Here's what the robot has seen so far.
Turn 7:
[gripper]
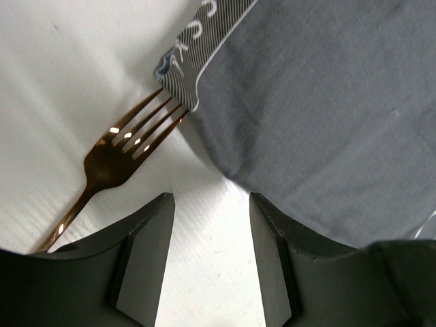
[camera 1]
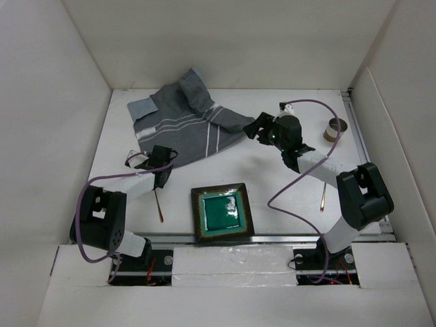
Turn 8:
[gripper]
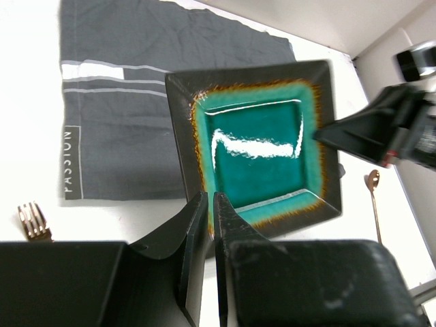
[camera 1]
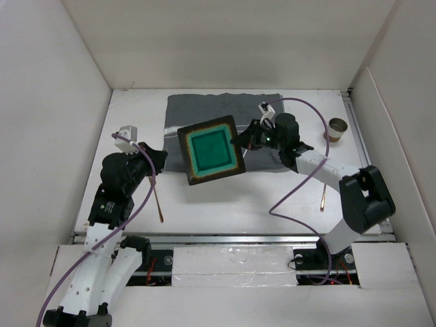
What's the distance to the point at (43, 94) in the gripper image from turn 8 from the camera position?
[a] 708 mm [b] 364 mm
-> b
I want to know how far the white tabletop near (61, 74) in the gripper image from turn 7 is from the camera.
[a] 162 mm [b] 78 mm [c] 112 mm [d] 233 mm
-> c
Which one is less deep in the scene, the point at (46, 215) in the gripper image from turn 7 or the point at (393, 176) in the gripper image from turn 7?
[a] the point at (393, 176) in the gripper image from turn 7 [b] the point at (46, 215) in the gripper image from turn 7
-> b
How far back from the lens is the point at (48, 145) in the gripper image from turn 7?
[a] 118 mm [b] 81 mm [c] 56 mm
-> a
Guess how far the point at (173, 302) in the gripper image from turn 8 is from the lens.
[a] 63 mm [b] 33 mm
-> a
